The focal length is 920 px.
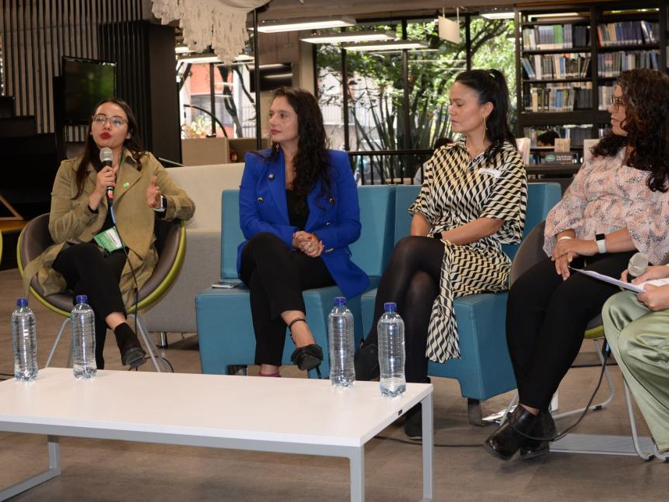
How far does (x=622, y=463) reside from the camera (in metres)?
2.74

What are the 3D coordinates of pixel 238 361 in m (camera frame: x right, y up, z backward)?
(-0.36, -0.42, -3.44)

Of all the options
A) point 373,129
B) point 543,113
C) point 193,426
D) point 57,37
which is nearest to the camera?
point 193,426

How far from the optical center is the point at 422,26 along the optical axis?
14605 millimetres

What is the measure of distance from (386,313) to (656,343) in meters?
0.70

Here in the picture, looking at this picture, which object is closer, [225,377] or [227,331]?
[225,377]

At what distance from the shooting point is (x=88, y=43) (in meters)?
9.19

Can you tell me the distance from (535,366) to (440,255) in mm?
519

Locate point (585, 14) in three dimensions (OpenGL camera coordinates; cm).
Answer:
(291, 274, -1067)

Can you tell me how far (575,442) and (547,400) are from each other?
26cm

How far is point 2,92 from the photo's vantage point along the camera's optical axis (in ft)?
34.6

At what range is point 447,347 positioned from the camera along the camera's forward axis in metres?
3.01

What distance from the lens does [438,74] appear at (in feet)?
47.7

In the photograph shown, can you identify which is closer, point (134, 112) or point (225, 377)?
point (225, 377)

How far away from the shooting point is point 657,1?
10.3 meters

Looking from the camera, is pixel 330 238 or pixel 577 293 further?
pixel 330 238

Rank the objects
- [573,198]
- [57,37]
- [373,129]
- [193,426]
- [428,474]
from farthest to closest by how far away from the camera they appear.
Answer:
1. [373,129]
2. [57,37]
3. [573,198]
4. [428,474]
5. [193,426]

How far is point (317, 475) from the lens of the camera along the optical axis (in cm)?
271

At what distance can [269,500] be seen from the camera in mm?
2501

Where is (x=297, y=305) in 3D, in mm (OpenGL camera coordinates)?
(-128, -186, -3121)

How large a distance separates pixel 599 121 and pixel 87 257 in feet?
27.5

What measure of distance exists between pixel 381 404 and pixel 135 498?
33.8 inches

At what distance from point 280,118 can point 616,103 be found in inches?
50.5
